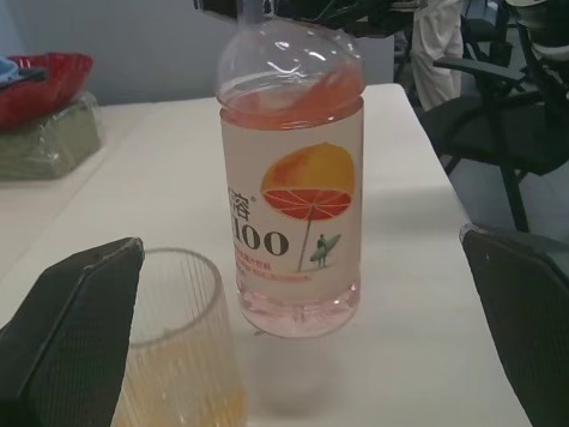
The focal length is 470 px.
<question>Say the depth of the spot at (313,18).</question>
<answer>~18.3 cm.</answer>
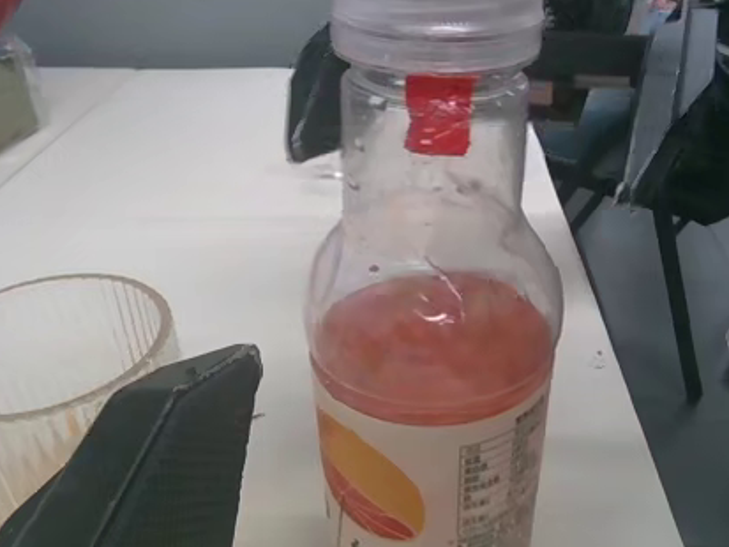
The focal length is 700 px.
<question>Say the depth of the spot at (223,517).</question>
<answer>~8.5 cm.</answer>
